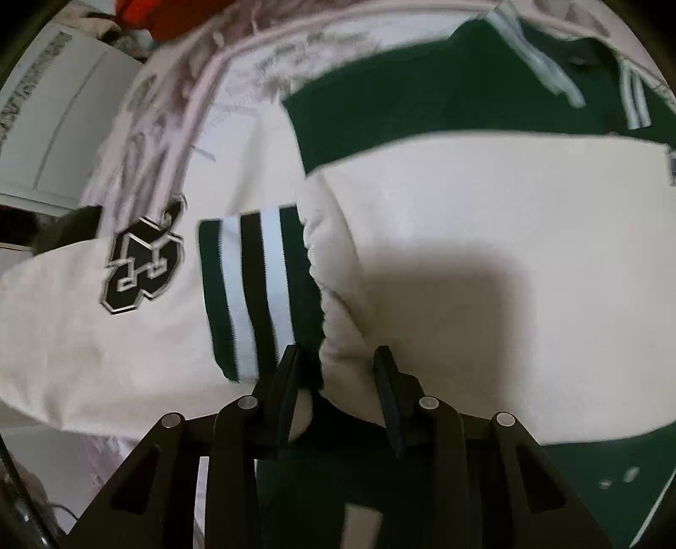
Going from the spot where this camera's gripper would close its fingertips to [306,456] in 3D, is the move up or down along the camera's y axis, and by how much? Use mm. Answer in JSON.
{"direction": "down", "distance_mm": 51}

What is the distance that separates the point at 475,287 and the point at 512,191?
2.21 inches

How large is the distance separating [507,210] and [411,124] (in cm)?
7.2

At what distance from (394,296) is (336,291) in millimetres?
28

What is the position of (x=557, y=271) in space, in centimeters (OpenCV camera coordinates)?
(11.2, -0.7, 9.9)

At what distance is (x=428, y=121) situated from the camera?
4.84 inches

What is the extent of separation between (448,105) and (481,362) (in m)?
0.145

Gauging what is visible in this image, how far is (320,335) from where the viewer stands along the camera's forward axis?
125 mm

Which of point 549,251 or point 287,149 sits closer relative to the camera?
point 549,251

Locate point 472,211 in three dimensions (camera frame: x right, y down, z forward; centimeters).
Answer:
(6.6, -3.6, 11.4)

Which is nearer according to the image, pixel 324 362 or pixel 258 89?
pixel 324 362

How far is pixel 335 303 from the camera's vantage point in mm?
125

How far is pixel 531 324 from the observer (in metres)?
0.103

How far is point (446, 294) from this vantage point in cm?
11.6

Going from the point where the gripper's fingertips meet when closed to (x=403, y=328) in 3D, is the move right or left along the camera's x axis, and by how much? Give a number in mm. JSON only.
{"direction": "right", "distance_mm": 29}

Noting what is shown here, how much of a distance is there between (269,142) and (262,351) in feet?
0.471

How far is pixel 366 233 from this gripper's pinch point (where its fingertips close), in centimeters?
6.3

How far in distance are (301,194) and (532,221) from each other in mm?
128

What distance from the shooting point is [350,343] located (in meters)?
0.120

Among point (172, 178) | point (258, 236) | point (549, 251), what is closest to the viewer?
point (549, 251)

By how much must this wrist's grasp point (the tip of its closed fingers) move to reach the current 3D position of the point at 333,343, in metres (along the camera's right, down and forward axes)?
(-0.004, -0.009, -0.008)

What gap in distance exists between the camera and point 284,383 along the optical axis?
0.296 feet

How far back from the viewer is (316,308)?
128 mm

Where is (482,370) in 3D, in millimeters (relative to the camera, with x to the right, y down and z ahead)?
(69, 42, 108)

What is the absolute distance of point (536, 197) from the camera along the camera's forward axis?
0.103m

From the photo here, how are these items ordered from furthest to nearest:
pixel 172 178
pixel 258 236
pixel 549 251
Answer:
pixel 172 178, pixel 258 236, pixel 549 251

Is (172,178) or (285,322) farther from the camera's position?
(172,178)
